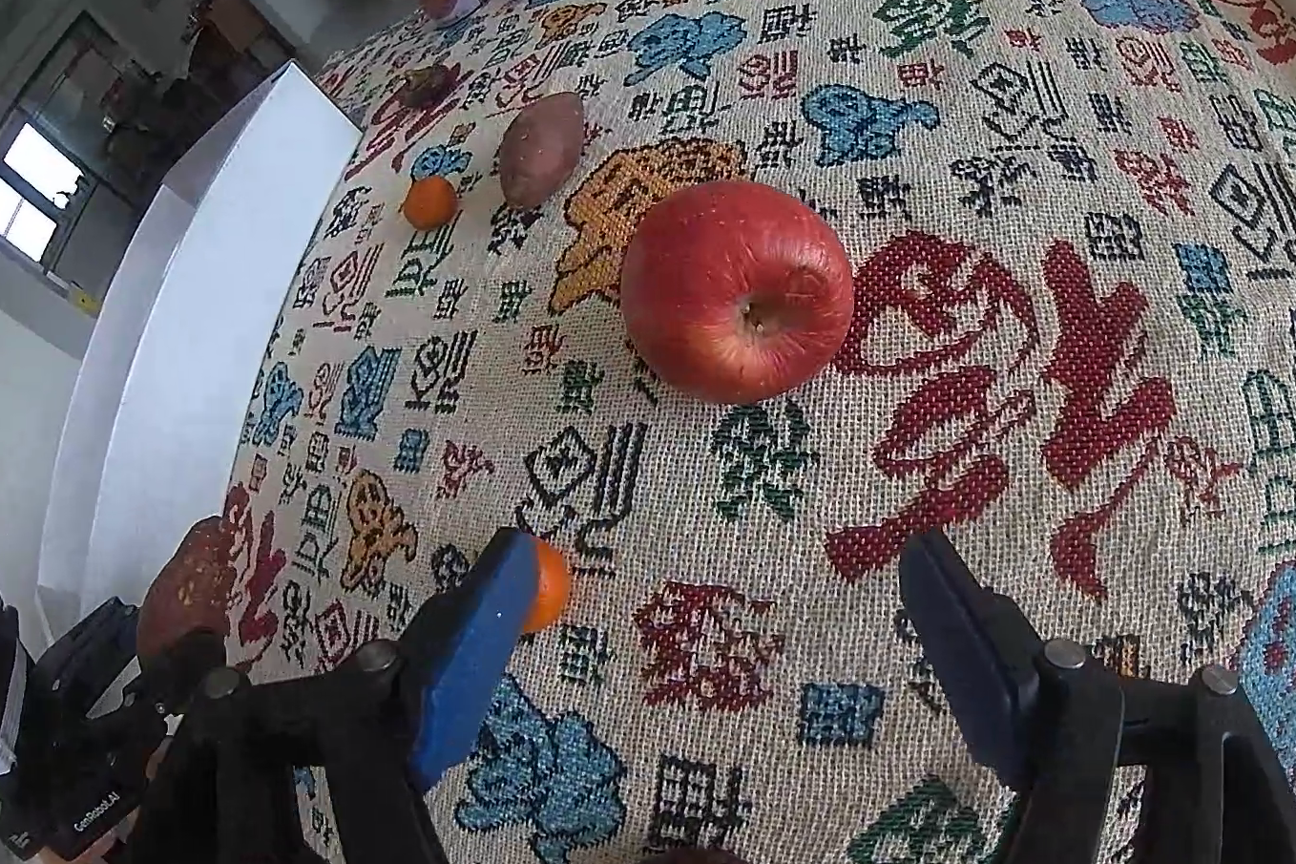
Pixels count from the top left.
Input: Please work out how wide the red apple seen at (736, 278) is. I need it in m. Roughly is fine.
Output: 0.07m
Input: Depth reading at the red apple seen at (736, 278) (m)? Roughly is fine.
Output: 0.15m
